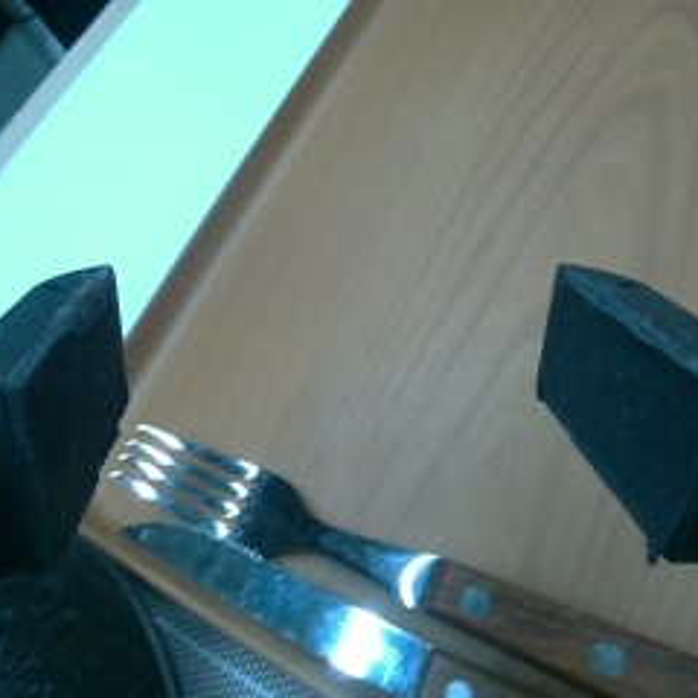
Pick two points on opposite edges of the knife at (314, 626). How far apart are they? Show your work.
Actual size ~ 1.5 cm
Opposite edges: (303, 649), (331, 595)
Size in pixels = sqrt((331 - 303)**2 + (649 - 595)**2) = 61 px
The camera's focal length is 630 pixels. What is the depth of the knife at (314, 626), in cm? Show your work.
Depth = focal length * actual size / size in pixels = 630 * 1.5 / 61 = 15.5 cm
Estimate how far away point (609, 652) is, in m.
0.12
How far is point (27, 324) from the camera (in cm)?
8.8
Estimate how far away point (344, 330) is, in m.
0.21
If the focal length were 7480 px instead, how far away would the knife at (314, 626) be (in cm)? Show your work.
Depth = focal length * actual size / size in pixels = 7480 * 1.5 / 61 = 183.9 cm
